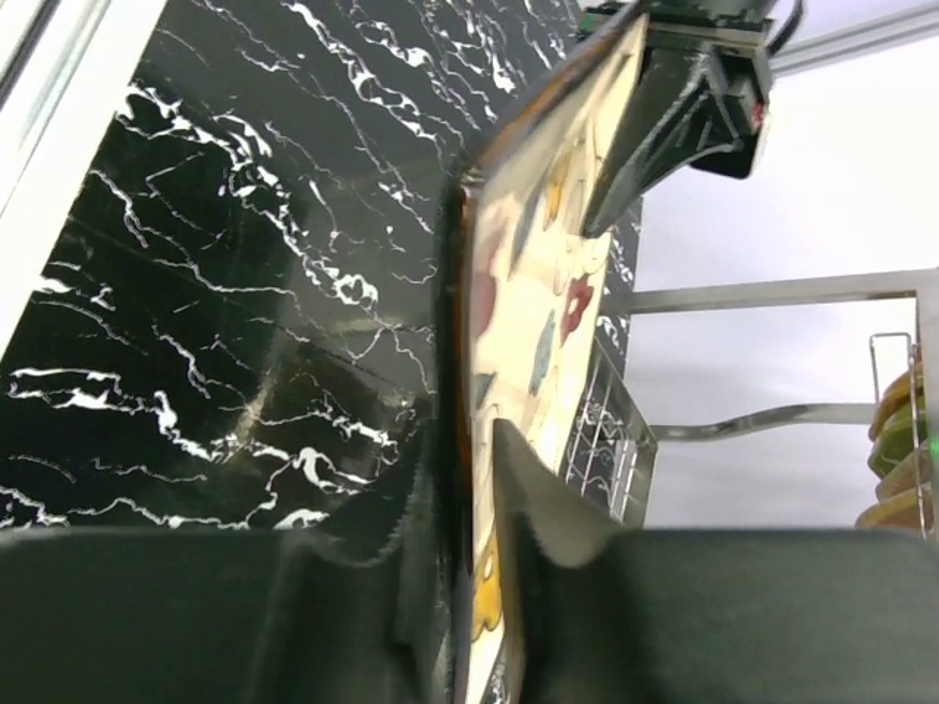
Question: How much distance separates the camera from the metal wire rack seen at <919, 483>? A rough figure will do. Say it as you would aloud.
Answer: three hundred sixty-six millimetres

